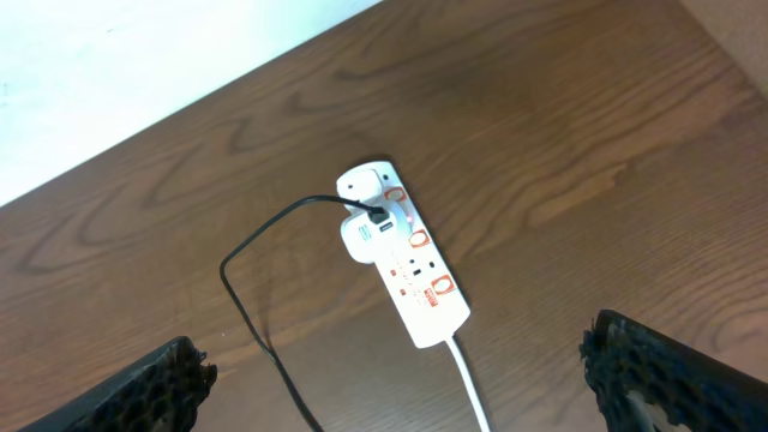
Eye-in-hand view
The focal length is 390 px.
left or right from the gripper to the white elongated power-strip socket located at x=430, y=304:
right
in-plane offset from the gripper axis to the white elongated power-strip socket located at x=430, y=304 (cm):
4.9 to the right and 17.7 down
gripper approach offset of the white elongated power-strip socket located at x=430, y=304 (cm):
25.1
